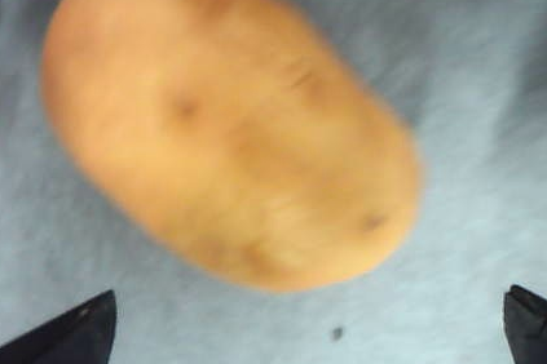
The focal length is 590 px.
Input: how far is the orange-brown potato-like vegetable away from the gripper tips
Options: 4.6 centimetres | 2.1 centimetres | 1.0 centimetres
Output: 4.6 centimetres
